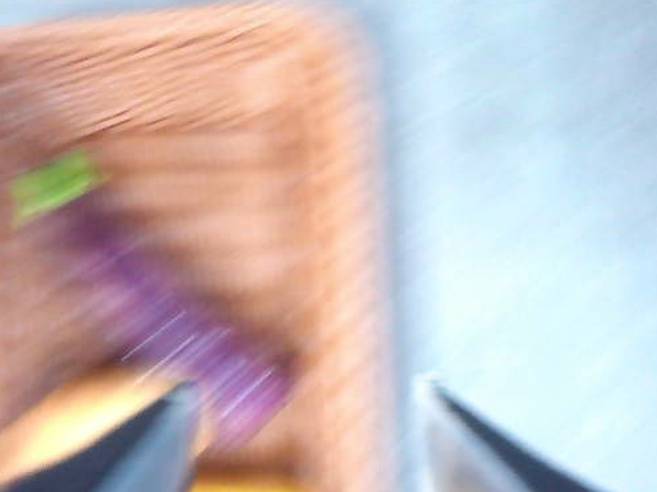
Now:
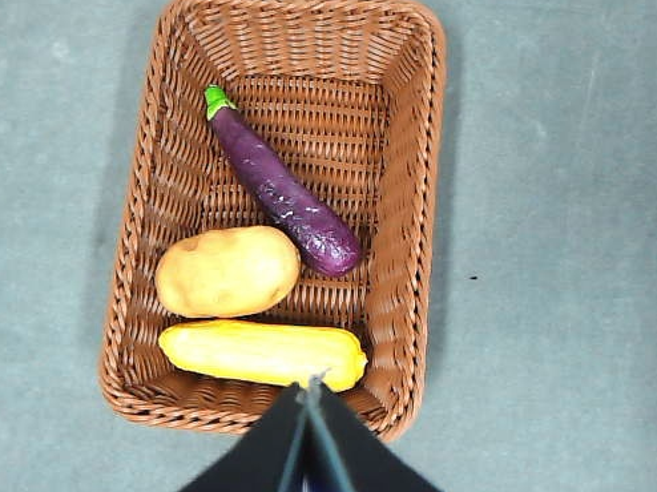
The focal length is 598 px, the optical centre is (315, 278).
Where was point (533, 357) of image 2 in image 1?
out of view
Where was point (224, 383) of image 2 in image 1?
out of view
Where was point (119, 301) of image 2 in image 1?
out of view
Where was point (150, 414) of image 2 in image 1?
out of view
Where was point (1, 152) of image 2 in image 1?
out of view
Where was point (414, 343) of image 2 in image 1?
out of view
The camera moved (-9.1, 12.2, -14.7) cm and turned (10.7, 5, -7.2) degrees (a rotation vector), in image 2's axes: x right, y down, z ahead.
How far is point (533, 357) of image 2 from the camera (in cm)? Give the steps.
In image 1: out of view, so can't triangulate
Depth by eye: about 41.9 cm
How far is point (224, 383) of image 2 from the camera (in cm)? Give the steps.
In image 1: out of view, so can't triangulate
Depth by eye: about 40.4 cm
